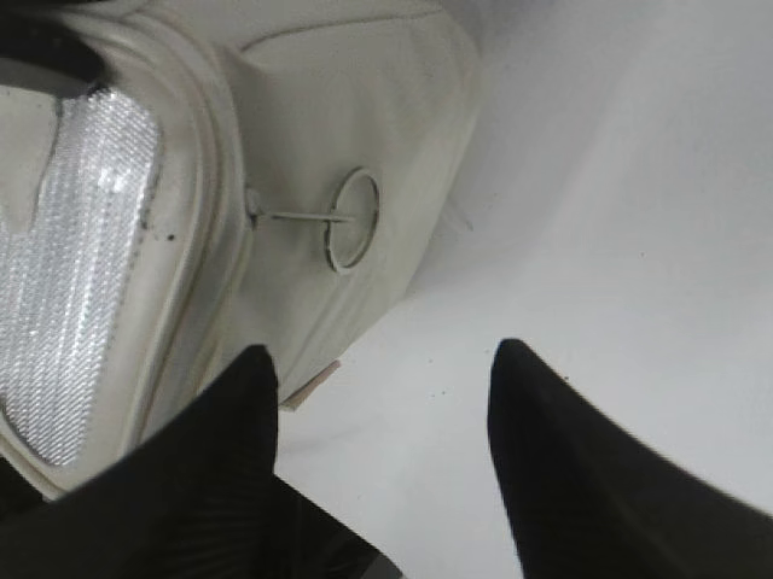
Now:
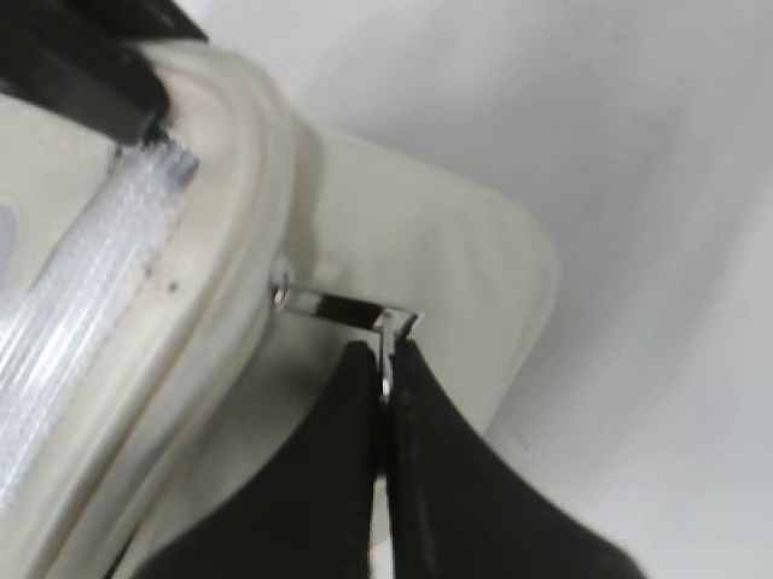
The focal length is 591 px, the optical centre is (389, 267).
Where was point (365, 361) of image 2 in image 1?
on the gripper
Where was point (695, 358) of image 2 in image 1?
[595, 236]
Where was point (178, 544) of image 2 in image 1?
on the gripper
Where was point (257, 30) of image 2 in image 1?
out of view
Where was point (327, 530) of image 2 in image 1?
on the gripper
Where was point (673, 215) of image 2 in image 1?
[587, 111]
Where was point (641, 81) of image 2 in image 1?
out of view
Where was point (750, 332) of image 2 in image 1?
[640, 214]
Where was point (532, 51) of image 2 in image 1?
out of view
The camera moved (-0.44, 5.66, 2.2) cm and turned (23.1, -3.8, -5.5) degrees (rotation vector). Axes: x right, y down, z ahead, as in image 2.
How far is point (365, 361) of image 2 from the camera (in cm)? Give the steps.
Match in image 1: it moves with the camera, so can't triangulate
Depth by eye ≈ 10.7 cm
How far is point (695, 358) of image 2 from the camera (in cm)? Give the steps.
Match in image 1: (595, 236)
Lens distortion: small
Without the rotation = (595, 236) rotated by (-23.1, 3.8, 5.5) degrees = (647, 510)
Disparity in y = 510 - 358 = 152 px
Pixels from centre = 510 - 267 = 243 px
Depth = (focal length × move down - pixels from centre × move ahead) / disparity = (591 × 5.66 - 243 × 2.2) / 152 = (3345.06 - 534.6) / 152 = 2810.46 / 152 = 18.5 cm
